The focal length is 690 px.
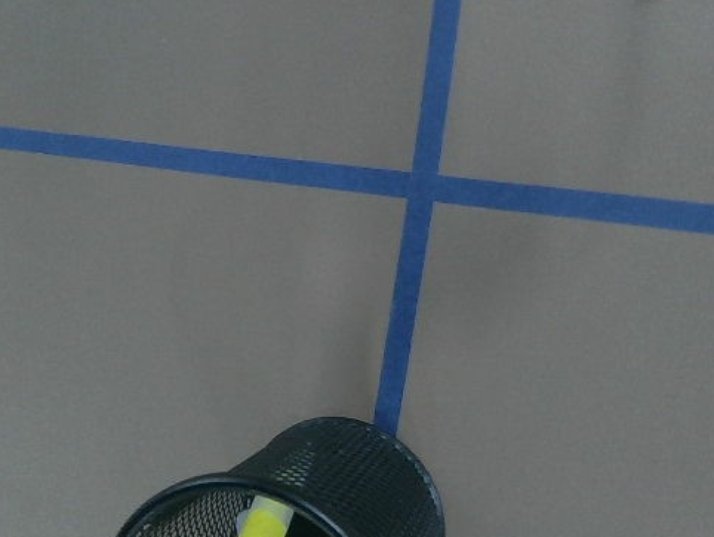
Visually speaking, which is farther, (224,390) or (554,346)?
(224,390)

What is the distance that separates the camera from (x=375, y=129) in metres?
0.27

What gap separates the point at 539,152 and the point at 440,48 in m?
0.05

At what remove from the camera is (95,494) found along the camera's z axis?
299 mm

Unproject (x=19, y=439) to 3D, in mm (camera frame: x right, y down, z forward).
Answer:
(-156, 79, 309)

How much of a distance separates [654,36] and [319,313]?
15.5cm

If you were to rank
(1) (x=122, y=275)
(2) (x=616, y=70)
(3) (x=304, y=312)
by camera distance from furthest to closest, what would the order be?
(1) (x=122, y=275), (3) (x=304, y=312), (2) (x=616, y=70)

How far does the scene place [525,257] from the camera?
254 millimetres

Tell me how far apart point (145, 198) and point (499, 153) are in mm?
148

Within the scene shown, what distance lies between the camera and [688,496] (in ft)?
0.79

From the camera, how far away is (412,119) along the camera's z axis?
0.866 ft

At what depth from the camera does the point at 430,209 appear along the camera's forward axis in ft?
0.86

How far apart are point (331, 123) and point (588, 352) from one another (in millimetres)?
129

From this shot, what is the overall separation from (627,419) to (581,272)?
5.4 cm

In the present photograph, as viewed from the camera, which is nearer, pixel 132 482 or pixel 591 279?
pixel 591 279

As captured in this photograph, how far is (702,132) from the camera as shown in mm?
240

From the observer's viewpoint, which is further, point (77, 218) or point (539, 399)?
point (77, 218)

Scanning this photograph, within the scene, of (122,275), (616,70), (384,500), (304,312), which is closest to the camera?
(384,500)

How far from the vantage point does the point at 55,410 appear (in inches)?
11.97

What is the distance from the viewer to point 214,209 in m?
0.28

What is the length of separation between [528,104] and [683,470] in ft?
0.46

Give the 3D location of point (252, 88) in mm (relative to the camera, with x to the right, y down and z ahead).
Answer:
(-43, -73, 280)

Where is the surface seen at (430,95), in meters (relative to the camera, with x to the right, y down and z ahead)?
(0.027, -0.065, 0.262)
